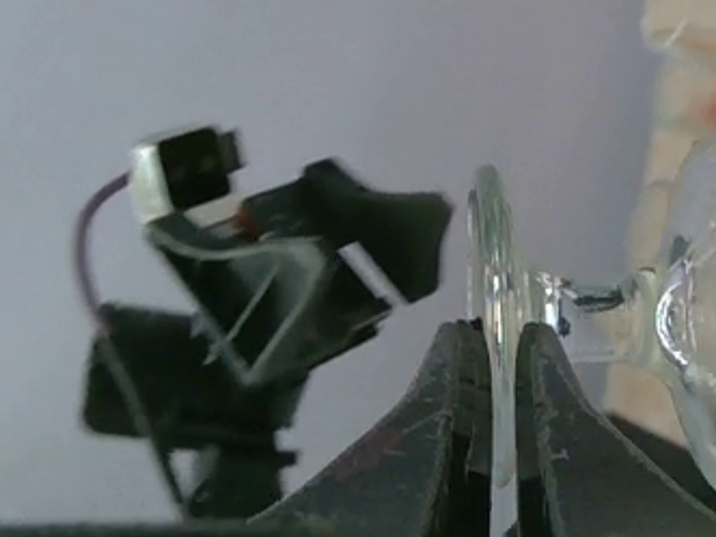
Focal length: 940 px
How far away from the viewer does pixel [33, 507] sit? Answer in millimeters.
884 mm.

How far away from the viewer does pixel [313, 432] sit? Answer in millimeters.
919 mm.

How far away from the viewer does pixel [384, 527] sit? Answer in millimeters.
71 mm.

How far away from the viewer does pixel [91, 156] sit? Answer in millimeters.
873 mm.

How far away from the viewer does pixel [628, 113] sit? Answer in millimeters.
949 mm.

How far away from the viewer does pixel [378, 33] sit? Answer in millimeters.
904 mm.

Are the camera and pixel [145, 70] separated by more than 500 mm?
Yes.

